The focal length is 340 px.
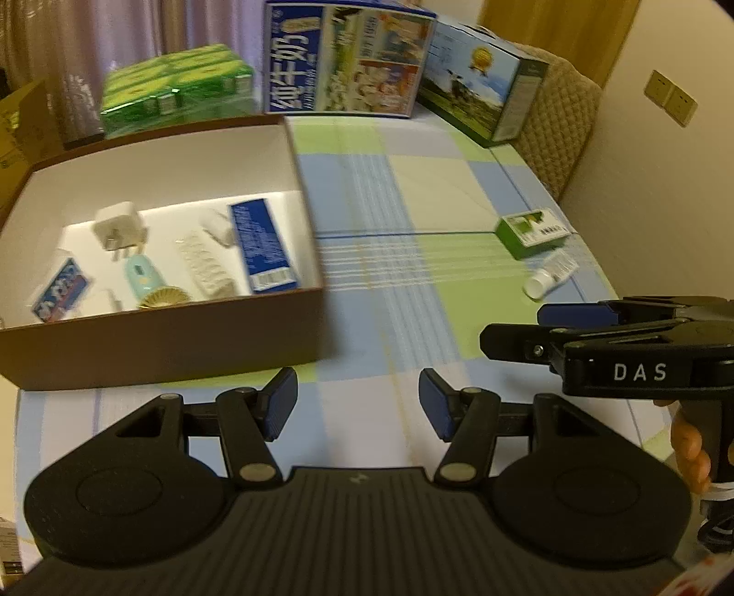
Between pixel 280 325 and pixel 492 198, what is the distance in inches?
16.27

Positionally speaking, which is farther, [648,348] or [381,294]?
[381,294]

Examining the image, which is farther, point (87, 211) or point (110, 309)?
point (87, 211)

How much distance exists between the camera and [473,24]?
1.896 feet

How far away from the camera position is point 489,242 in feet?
1.444

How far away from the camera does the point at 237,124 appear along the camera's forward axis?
0.333 metres

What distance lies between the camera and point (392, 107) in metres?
0.576

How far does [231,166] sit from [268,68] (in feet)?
0.760

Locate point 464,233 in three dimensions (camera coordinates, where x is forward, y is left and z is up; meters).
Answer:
(0.442, -0.143, 0.078)

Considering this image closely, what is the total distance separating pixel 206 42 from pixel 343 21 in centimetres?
108.8

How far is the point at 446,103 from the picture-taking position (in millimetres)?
605

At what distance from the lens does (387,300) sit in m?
0.363

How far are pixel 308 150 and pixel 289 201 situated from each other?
0.163 metres

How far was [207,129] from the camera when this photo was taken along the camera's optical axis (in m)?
0.325

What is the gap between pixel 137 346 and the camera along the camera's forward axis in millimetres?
210

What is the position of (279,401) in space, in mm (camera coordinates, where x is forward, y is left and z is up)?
(115, 28, -39)

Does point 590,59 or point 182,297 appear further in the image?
point 590,59

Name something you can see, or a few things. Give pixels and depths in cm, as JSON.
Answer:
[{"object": "checked tablecloth", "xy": [413, 193], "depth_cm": 47.2}, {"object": "white plug adapter", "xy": [119, 226], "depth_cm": 31.8}, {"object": "long blue carton", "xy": [264, 245], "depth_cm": 29.4}]
